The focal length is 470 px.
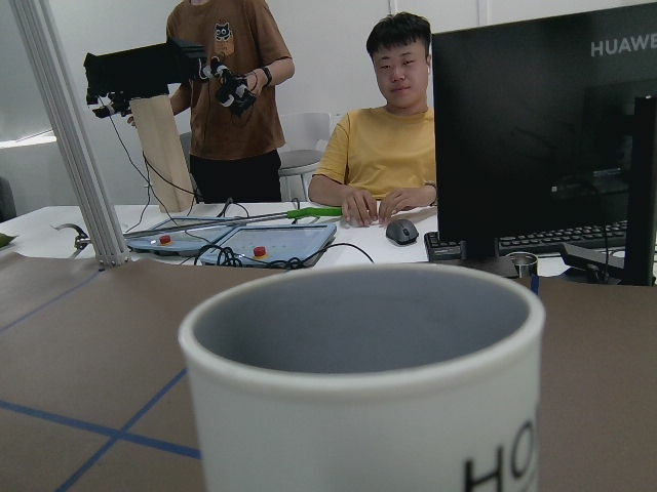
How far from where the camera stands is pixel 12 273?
3.369 ft

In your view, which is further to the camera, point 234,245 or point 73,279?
point 234,245

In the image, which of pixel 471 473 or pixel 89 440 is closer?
pixel 471 473

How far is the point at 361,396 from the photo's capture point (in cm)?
8.3

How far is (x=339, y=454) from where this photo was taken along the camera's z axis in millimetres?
85

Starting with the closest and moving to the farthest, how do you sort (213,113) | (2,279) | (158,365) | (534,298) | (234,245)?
(534,298) < (158,365) < (2,279) < (234,245) < (213,113)

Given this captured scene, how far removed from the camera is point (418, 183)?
148.2 centimetres

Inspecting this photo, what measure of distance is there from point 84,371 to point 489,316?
0.64m

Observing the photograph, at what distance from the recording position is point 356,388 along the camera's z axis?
8.3cm

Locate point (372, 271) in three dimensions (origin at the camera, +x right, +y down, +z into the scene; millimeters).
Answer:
(13, 8, 150)

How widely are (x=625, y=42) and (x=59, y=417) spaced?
0.88 m

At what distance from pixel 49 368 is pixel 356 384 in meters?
0.70

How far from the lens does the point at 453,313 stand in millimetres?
141

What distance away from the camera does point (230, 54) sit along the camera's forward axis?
1.85m

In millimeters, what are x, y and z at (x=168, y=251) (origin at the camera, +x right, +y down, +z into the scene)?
(-423, 19, 1249)

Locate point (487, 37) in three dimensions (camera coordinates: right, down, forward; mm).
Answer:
(216, -285, 651)

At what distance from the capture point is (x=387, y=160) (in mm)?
1510

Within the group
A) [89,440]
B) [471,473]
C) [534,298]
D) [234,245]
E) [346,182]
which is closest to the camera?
[471,473]

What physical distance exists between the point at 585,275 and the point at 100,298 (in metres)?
0.84

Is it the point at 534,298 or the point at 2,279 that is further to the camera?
the point at 2,279

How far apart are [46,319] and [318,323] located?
80.5cm

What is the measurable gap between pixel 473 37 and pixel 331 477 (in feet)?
2.24

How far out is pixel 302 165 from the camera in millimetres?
2348
